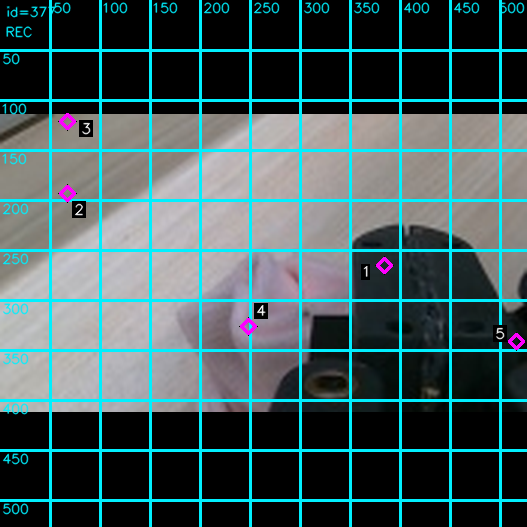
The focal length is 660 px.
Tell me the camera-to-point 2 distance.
0.198 m.
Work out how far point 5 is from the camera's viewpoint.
0.078 m.
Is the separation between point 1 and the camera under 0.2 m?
Yes.
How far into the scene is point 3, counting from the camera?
0.214 m.
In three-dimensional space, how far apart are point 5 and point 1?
0.026 m.
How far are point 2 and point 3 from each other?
0.030 m.
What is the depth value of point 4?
0.133 m.
